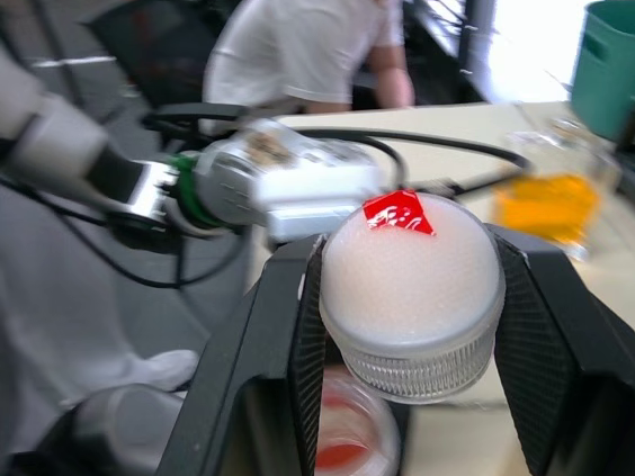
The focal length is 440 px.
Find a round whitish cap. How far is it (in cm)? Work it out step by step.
Location: (411, 298)
Edges: (321, 298), (502, 298)
Span in pixels = 502 - 321 = 181 px
Actual span ≈ 3.4 cm
Distance from the camera = focal length × actual span / span in pixels = 440 × 3.4 / 181 = 8.3 cm
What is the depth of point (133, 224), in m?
0.323
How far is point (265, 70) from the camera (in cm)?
92.2
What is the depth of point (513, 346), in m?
0.080
